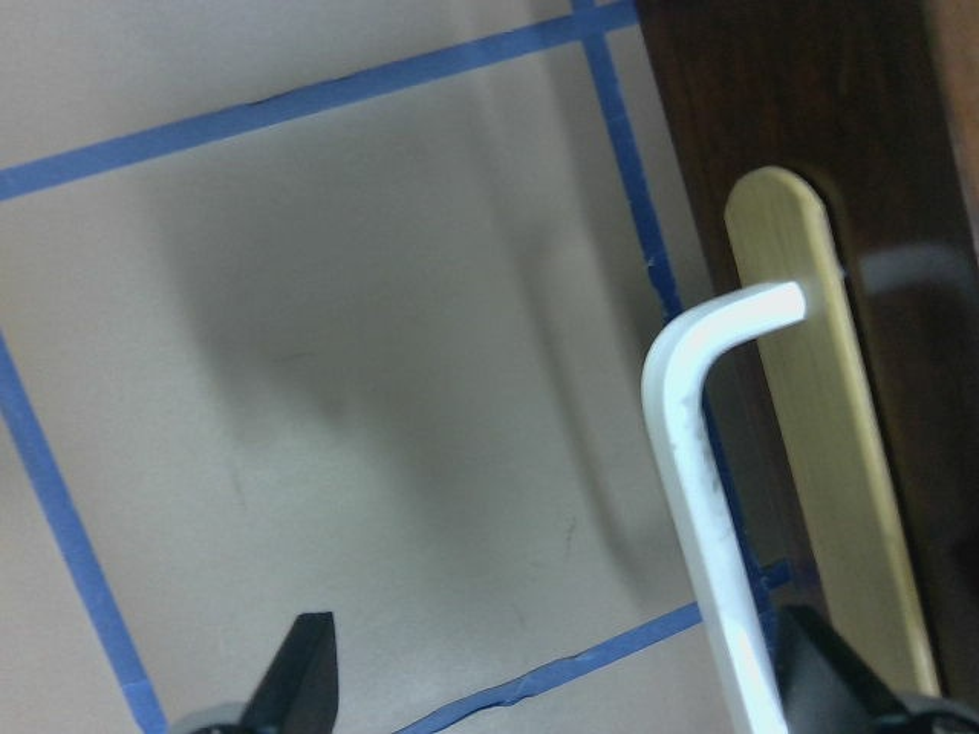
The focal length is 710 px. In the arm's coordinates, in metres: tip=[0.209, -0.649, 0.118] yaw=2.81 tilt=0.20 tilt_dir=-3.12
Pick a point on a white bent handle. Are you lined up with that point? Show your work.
White bent handle: at (731, 320)
Going straight down, the gripper lands at: (469, 504)
Gap right in the image: about 0.046 m
Gap up in the image: about 0.068 m
Image right, in the arm's axes = (cos(yaw), sin(yaw)) = (cos(2.81), sin(2.81)) = (-0.946, 0.326)
Image up, in the arm's axes = (-sin(yaw), cos(yaw)) = (-0.326, -0.946)
Move = gap right * image right + gap up * image up = 0.046 * (-0.946, 0.326) + 0.068 * (-0.326, -0.946) = (-0.066, -0.049) m
Target = tip + move = (0.209, -0.649) + (-0.066, -0.049) = (0.143, -0.698) m
Length of the move = sqrt((-0.066)^2 + (-0.049)^2) = 0.082 m
Lined up (within 0.02 m)? 0.082 >= 0.02, so no
